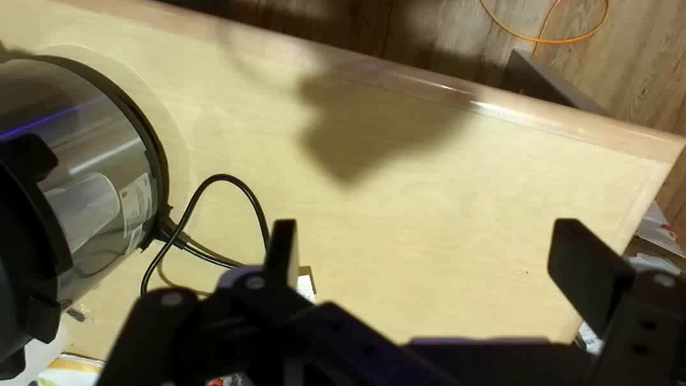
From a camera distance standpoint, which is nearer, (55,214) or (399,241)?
(55,214)

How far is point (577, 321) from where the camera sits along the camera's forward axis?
0.566 meters

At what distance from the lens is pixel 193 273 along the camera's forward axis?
0.662 meters

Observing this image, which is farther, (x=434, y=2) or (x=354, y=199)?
(x=434, y=2)

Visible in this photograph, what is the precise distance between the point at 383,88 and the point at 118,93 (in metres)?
0.315

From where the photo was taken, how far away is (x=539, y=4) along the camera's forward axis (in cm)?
113.9

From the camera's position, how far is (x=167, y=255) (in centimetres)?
65.9

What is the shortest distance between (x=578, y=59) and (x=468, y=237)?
2.778 feet

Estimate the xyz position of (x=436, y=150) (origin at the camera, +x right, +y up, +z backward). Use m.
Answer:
(0.103, 0.047, -0.519)

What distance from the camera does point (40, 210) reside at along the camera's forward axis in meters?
0.381

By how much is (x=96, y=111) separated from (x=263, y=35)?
196mm

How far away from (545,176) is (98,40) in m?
0.532

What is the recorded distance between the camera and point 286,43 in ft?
1.673

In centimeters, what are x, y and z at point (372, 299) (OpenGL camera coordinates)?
(3.9, -13.9, -61.5)

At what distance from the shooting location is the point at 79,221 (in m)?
0.423

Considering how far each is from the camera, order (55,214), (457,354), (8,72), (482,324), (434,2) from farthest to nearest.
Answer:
(434,2) → (482,324) → (8,72) → (55,214) → (457,354)

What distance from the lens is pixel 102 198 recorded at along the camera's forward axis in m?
0.449
